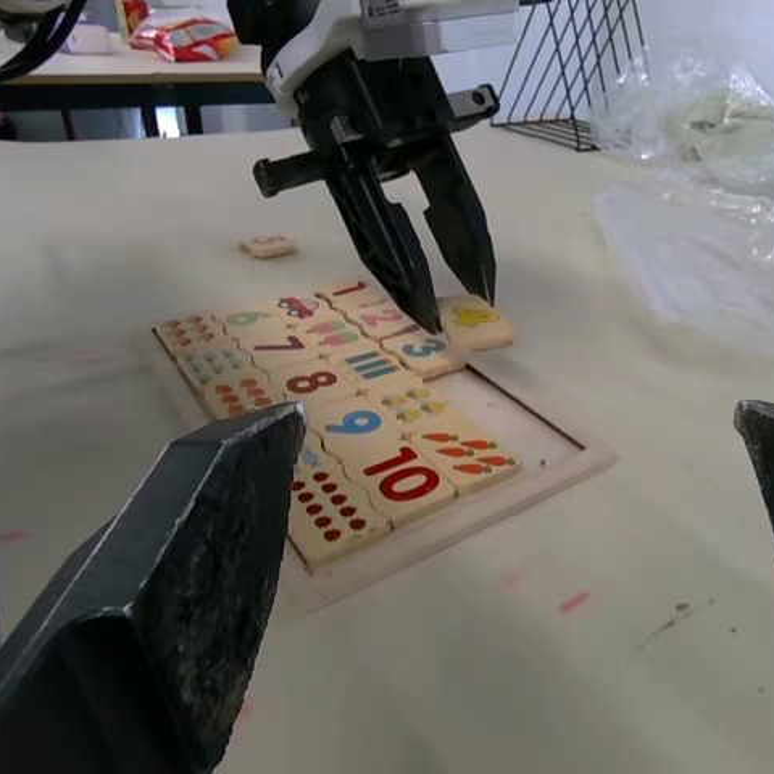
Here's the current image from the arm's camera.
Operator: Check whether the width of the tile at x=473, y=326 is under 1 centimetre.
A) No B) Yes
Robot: A) No
